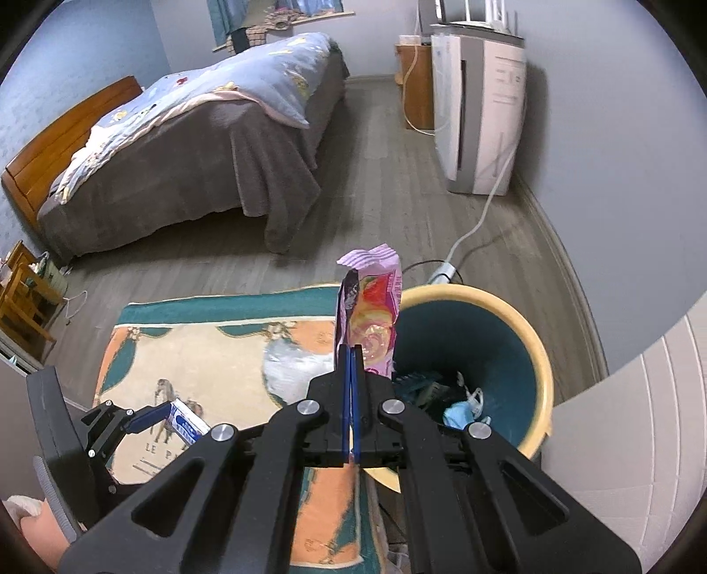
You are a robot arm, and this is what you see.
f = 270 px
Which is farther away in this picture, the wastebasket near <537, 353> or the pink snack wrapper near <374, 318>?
The wastebasket
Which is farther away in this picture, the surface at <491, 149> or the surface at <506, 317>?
The surface at <491, 149>
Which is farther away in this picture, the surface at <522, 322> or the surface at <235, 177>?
The surface at <235, 177>
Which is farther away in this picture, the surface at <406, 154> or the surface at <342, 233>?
The surface at <406, 154>
